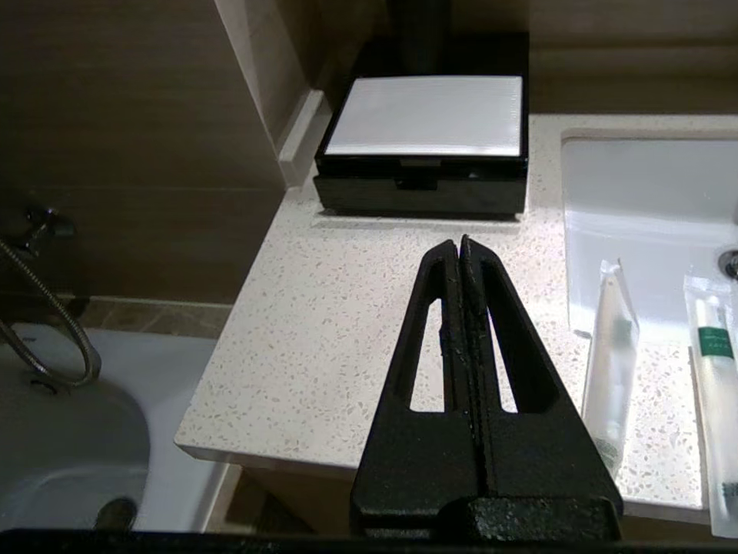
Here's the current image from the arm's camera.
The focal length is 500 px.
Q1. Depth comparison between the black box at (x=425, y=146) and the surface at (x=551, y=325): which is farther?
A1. The more distant is the black box at (x=425, y=146).

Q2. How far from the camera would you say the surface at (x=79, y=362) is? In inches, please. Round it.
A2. 31 inches, roughly.

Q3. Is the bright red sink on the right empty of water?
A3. The sink is white, not red.

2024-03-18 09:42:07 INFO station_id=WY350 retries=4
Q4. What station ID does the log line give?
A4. WY350

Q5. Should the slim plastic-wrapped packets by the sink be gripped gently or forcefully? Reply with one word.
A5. Gently

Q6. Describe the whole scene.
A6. This looks like a bathroom, with a pale speckled counter holding a dark box with a silvery top and two slim wrapped packets next to a white sink. A bathtub with a shower hose is on the left, and a black gripper reaches in from the bottom.

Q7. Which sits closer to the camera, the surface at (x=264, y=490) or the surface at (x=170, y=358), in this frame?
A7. The surface at (x=264, y=490) is nearer the lens.

